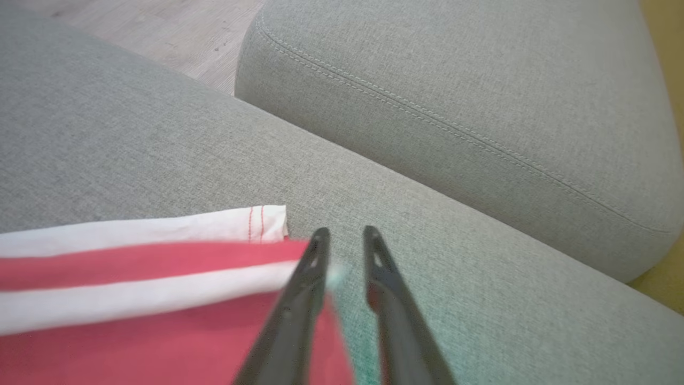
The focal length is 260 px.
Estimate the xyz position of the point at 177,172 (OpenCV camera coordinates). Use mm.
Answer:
(-89, -22, 141)

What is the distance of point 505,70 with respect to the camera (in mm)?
272

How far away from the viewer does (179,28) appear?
759 millimetres

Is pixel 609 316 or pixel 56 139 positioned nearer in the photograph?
pixel 56 139

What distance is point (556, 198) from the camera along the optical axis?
0.27 m

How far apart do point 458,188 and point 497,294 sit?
16.7 centimetres

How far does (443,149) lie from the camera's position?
0.28 metres

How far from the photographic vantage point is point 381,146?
294 millimetres

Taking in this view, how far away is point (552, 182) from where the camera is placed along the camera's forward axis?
0.851ft

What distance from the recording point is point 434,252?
15.3cm

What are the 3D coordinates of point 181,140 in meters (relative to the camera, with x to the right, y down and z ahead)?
(-0.093, -0.043, 0.151)

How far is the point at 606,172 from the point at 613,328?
6.89 inches

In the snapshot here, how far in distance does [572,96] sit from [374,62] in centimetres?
21.6

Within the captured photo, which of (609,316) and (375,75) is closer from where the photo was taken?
(609,316)

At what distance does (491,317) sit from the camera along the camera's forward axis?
0.14m

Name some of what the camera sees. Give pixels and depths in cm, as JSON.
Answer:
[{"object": "rounded woven cushion", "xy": [481, 107], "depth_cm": 26.2}]

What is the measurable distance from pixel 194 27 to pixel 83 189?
2.944 feet

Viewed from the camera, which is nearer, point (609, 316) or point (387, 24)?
point (609, 316)
